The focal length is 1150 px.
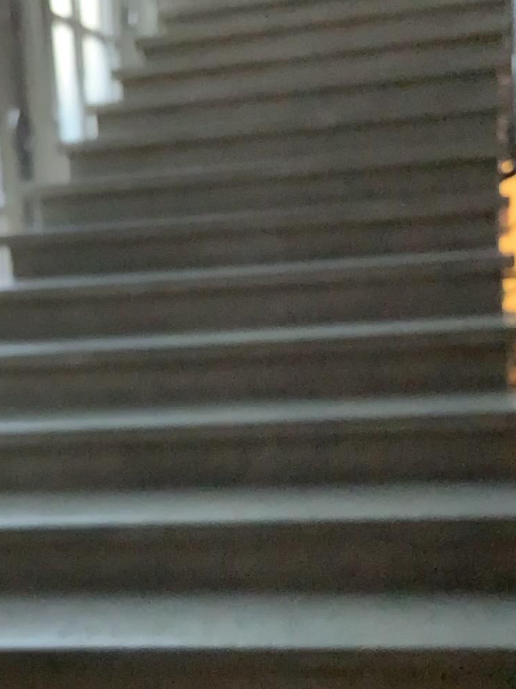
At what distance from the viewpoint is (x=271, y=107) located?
4.31m

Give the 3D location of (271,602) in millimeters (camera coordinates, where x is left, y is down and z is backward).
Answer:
(-27, 524, -2312)

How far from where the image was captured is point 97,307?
3331 mm

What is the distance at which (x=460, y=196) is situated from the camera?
3394mm

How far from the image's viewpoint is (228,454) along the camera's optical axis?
2695 millimetres

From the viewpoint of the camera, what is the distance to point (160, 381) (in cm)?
298

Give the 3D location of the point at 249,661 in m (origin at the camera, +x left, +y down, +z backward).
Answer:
(0.01, 0.58, -2.08)

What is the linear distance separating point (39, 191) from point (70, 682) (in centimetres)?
236

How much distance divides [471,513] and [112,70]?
3.07 metres

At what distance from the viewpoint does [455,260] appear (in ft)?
10.5

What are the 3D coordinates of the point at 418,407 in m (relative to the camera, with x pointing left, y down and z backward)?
(-0.38, 0.15, -2.74)

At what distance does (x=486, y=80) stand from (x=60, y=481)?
2.10 m

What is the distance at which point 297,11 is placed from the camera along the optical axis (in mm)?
5055

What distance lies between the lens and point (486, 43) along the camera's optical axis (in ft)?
13.6

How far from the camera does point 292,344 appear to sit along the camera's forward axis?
3.04 metres
